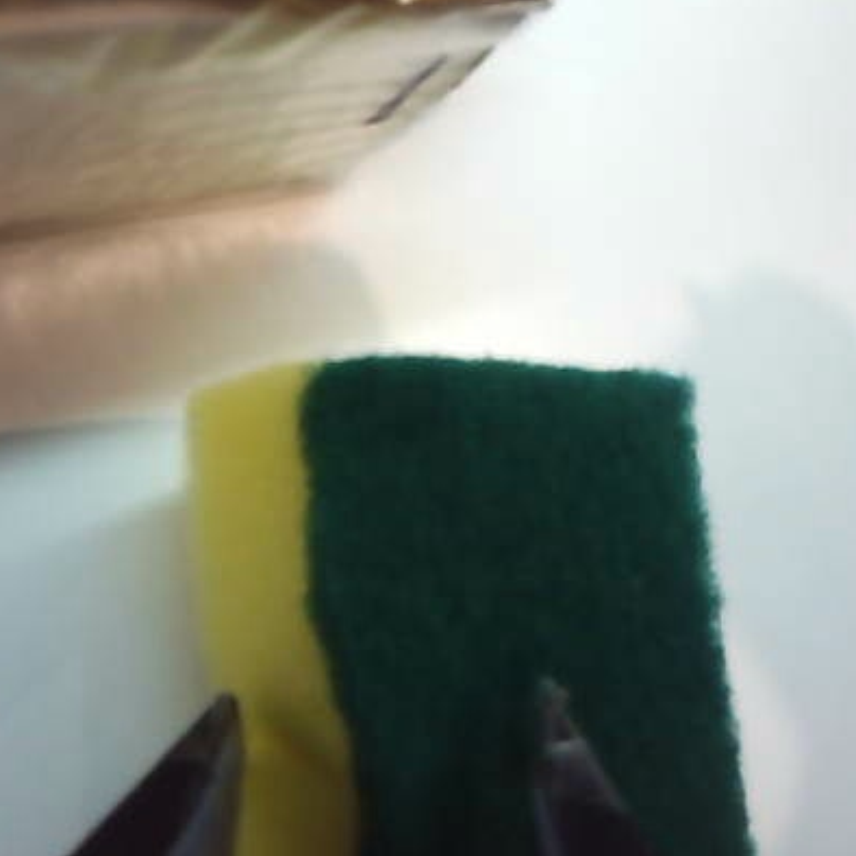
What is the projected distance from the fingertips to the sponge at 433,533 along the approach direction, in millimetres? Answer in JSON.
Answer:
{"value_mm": 9}
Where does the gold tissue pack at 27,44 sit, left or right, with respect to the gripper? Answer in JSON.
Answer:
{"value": "left"}
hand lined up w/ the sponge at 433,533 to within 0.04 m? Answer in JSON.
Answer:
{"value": true}
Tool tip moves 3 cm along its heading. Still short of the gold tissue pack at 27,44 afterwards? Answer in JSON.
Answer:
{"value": false}
